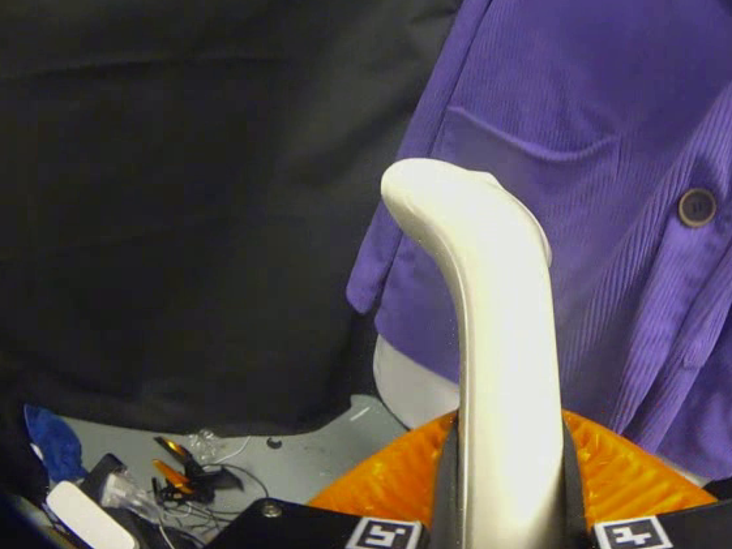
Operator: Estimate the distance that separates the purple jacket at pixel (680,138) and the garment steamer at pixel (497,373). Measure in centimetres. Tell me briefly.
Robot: They're about 16.9cm apart.
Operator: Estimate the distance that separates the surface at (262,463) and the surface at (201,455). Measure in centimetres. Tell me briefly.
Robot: They're about 23.0cm apart.
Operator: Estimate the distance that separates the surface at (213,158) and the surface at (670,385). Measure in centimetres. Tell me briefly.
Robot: They're about 74.1cm apart.
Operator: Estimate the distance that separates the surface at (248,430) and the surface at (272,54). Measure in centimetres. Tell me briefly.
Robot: They're about 106.7cm apart.
